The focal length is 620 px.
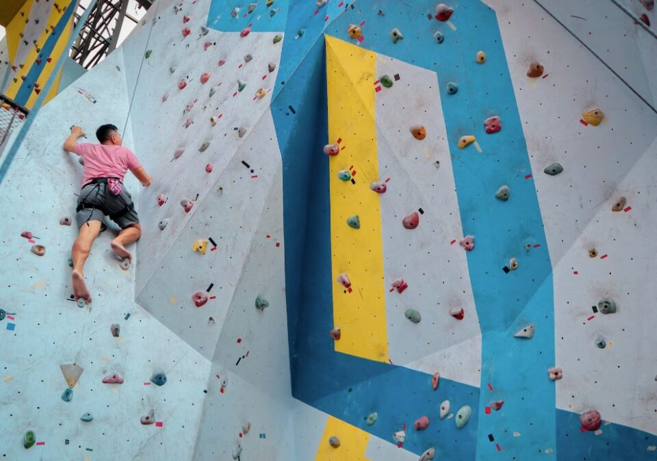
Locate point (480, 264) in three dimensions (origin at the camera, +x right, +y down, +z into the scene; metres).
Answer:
(0.80, 0.18, 3.26)

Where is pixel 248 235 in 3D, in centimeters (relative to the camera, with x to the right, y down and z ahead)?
(-46, 3, 362)

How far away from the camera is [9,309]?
317cm

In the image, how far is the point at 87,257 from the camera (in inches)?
141

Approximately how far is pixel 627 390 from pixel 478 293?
814 millimetres

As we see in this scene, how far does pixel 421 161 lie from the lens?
3.49 meters

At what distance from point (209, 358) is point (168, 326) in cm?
30

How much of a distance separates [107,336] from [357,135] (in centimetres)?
180

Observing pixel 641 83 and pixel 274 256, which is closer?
pixel 641 83

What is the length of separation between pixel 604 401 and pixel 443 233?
1.13m

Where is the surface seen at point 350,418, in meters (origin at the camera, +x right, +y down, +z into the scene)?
(0.12, 1.07, 3.53)

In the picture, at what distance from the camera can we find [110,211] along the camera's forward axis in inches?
148

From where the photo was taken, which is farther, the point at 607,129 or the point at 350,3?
the point at 350,3

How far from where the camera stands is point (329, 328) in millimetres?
3734

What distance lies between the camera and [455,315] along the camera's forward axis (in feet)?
10.7

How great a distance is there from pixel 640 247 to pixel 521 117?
89 centimetres

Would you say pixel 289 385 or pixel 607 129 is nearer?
pixel 607 129

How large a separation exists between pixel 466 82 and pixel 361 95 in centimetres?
62

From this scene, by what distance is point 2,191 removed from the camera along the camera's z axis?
3.57 meters

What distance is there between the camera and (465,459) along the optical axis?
3.08m

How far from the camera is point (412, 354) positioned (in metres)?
3.39
